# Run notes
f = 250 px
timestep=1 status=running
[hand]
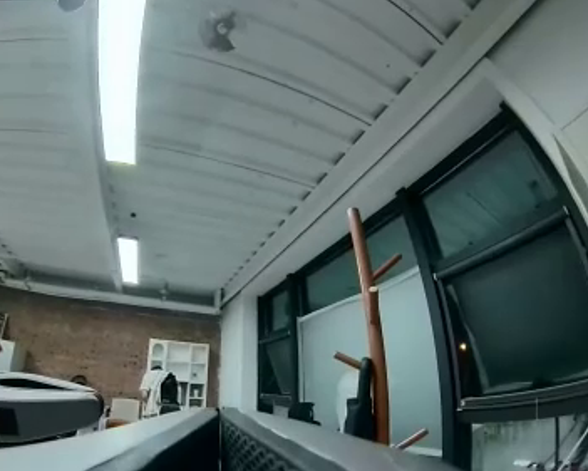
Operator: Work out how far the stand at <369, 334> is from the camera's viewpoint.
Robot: 56 centimeters
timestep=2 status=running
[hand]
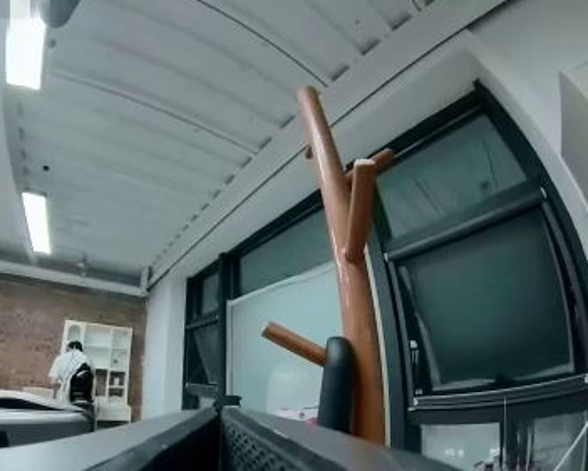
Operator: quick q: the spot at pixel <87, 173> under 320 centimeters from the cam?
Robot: Yes
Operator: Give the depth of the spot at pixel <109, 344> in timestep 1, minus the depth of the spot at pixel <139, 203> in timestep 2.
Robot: 89 centimeters
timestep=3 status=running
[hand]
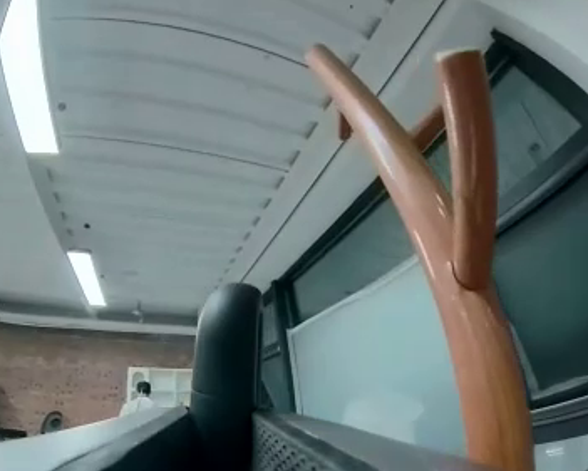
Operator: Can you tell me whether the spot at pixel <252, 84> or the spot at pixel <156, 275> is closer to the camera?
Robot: The spot at pixel <252, 84>
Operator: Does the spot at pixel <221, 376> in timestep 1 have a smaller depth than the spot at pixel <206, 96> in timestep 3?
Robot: No
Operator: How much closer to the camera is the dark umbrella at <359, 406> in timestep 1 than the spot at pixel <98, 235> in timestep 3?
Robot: 154 centimeters
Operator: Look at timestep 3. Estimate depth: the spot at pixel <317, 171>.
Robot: 181 centimeters
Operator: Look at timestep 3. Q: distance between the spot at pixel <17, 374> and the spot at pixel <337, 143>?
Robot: 506 centimeters
